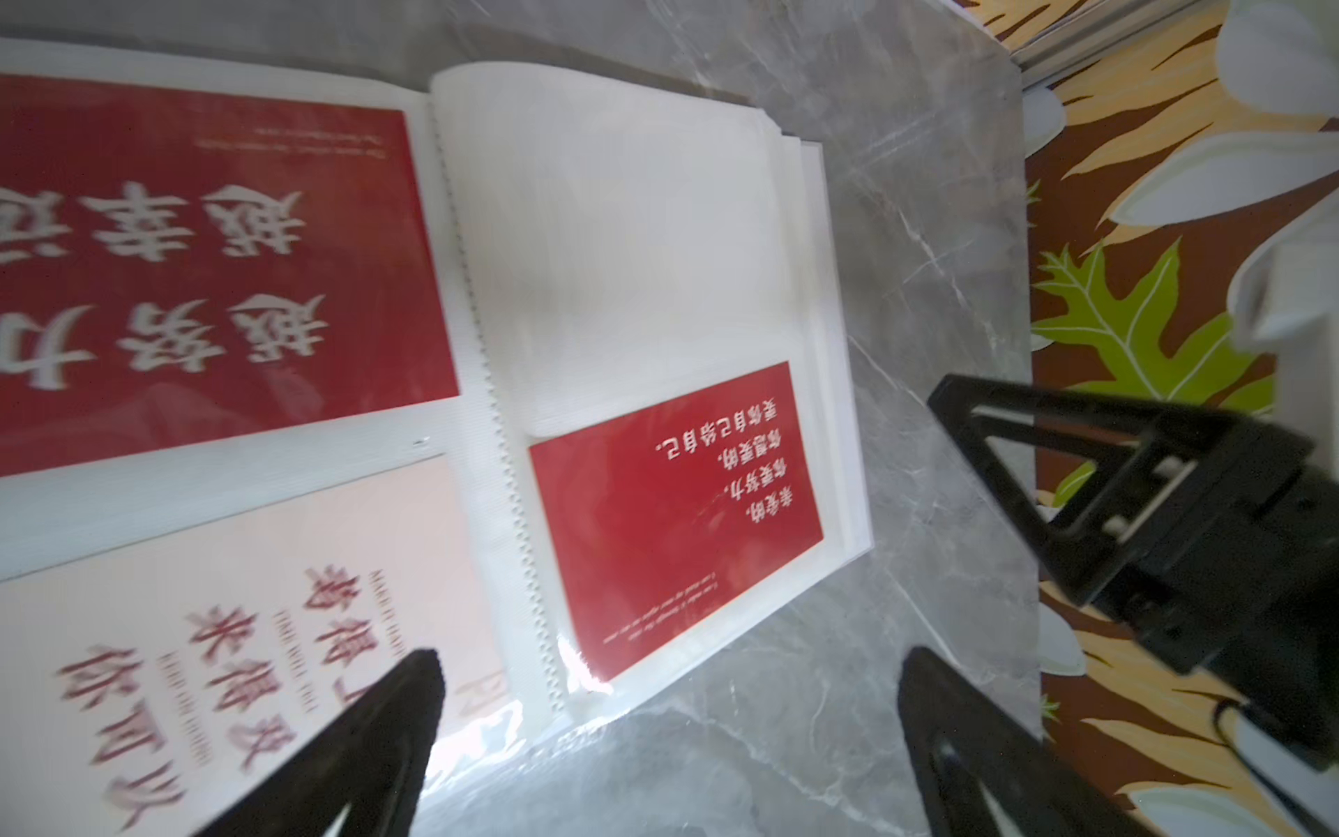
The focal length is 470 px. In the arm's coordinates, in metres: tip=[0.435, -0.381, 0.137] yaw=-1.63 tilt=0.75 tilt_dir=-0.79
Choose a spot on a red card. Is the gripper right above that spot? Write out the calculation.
Red card: at (676, 492)
Where the gripper would land: (525, 569)
Error right in the image ≈ 0.066 m
Error up in the image ≈ 0.025 m
Image right, in the arm's axes = (cos(yaw), sin(yaw)) = (cos(-1.63), sin(-1.63)) = (-0.059, -0.998)
Image up, in the arm's axes = (-sin(yaw), cos(yaw)) = (0.998, -0.059)
Move = error right * image right + error up * image up = 0.066 * (-0.059, -0.998) + 0.025 * (0.998, -0.059) = (0.021, -0.067) m
Target = tip + move = (0.435, -0.381) + (0.021, -0.067) = (0.456, -0.448) m
Length of the move = sqrt(0.021^2 + (-0.067)^2) = 0.070 m
Lined up (within 0.02 m)? 0.070 >= 0.02, so no
